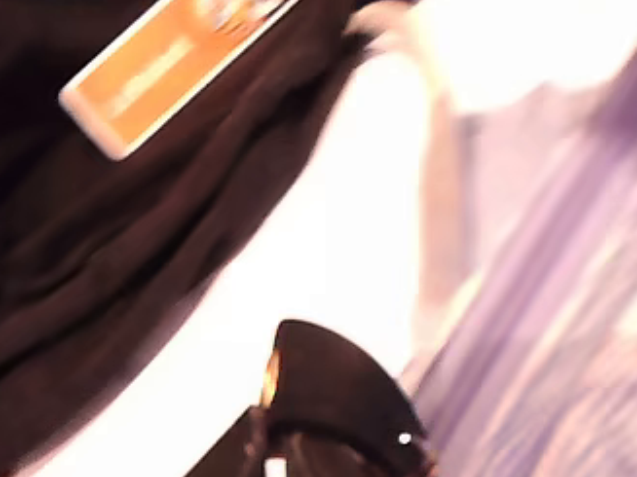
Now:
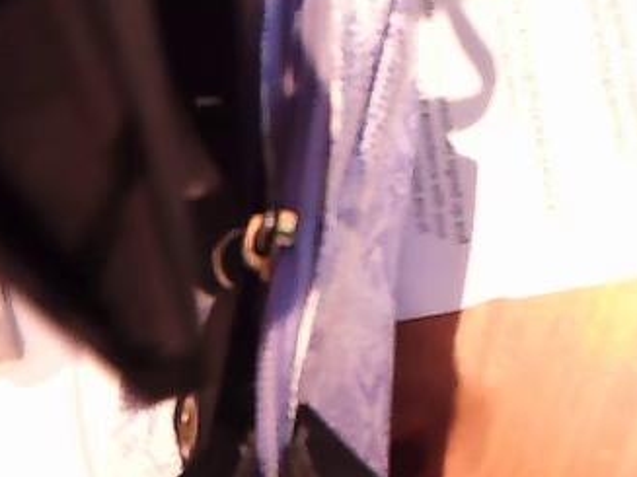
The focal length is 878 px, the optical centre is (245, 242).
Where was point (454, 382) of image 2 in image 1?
out of view
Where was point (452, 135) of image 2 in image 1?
out of view
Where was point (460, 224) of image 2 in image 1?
out of view
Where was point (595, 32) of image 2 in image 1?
out of view
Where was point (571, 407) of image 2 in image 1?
out of view
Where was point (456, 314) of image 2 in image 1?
out of view
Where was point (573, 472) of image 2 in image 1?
out of view
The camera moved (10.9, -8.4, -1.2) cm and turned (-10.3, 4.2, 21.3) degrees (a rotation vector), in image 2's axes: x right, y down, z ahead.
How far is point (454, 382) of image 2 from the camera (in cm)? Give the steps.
Match in image 1: out of view, so can't triangulate
Depth by eye ≈ 20.0 cm
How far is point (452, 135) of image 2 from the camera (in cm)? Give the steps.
Match in image 1: out of view, so can't triangulate
Depth by eye ≈ 21.5 cm
